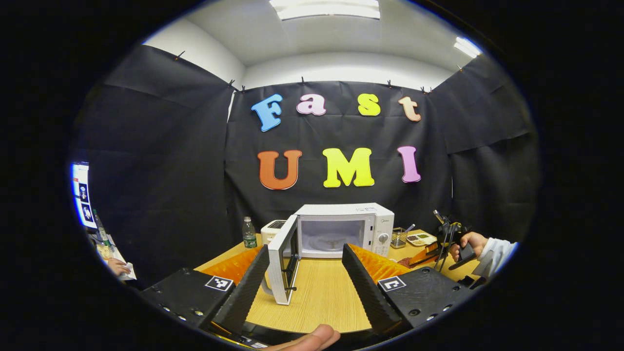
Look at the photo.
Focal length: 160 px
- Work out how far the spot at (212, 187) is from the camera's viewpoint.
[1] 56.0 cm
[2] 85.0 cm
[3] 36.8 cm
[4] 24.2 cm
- 2
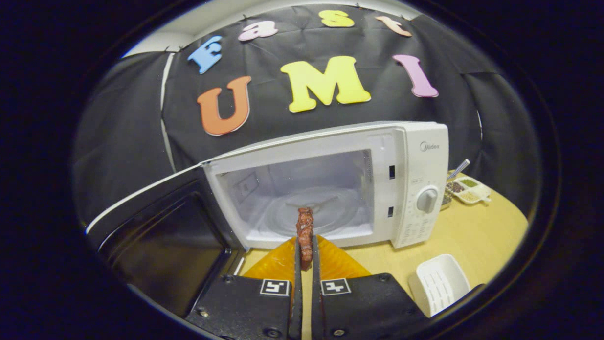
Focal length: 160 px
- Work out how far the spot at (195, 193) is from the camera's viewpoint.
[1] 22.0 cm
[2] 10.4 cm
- 1
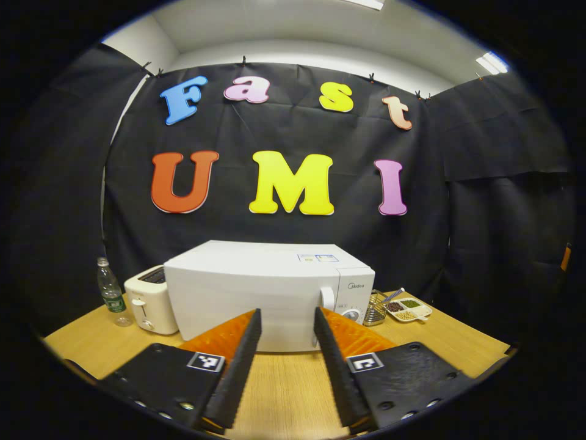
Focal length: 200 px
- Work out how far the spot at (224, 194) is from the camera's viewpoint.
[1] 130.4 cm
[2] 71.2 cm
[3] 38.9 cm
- 2
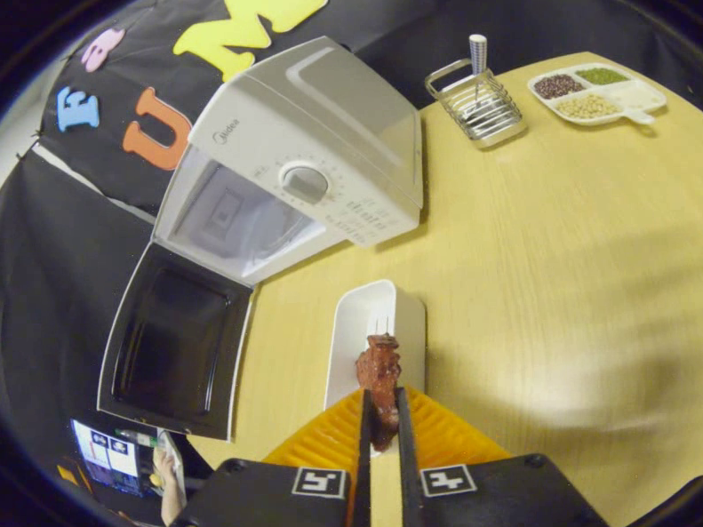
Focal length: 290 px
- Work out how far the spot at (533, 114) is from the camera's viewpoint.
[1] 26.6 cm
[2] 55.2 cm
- 1
